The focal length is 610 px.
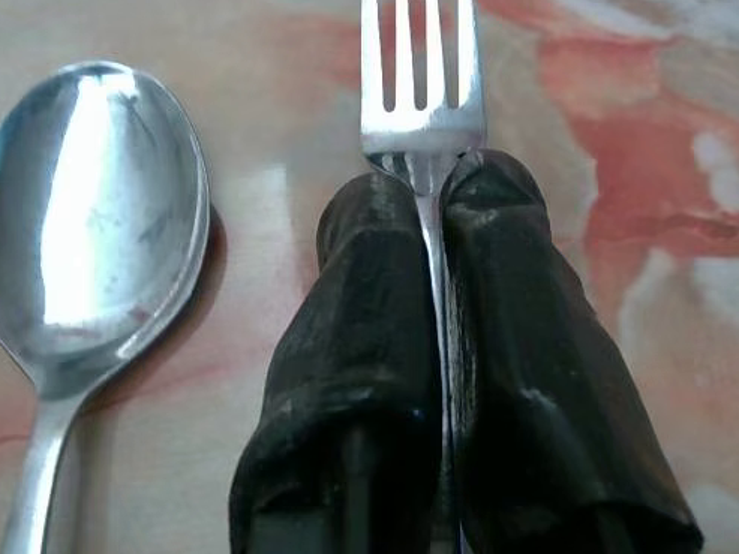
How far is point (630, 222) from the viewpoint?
0.124 metres

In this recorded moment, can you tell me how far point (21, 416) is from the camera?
0.094 m

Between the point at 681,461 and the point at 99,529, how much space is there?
90 millimetres

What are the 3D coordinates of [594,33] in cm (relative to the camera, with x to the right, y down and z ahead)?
(5.9, -6.5, 15.4)

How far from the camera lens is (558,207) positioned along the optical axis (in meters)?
0.124

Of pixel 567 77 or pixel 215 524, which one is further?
pixel 567 77

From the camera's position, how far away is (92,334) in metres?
0.097

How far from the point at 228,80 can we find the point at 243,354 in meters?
0.065

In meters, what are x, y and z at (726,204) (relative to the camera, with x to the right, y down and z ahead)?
(0.078, -0.016, 0.127)

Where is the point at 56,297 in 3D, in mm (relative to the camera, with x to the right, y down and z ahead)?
(-49, 3, 98)

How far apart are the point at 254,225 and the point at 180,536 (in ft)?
0.174

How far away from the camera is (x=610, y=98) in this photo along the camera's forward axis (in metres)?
0.143

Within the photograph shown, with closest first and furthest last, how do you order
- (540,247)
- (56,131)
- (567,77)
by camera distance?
(540,247), (56,131), (567,77)

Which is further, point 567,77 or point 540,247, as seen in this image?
point 567,77

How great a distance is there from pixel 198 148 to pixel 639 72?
110 mm

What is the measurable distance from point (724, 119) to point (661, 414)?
0.081 meters

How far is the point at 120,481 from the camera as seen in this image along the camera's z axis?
0.289ft

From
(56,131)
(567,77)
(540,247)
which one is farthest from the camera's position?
(567,77)

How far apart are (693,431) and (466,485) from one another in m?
0.056

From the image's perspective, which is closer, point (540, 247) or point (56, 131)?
point (540, 247)

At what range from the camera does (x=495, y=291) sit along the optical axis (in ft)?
0.226

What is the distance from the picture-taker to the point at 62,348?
95 mm

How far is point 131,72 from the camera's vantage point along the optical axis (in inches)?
4.34
